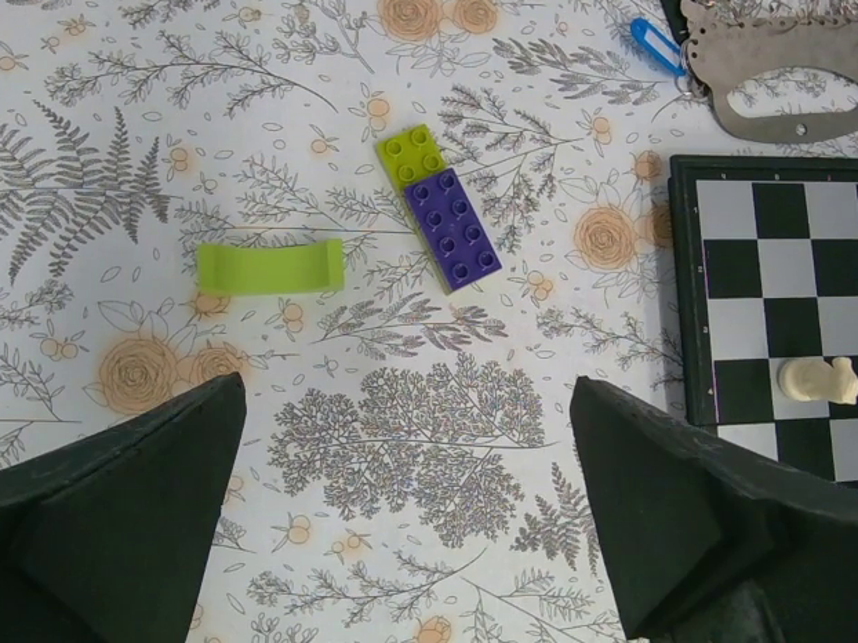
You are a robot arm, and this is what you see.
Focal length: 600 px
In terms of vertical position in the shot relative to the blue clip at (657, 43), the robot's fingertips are further down.
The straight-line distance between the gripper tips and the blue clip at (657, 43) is 0.334 m.
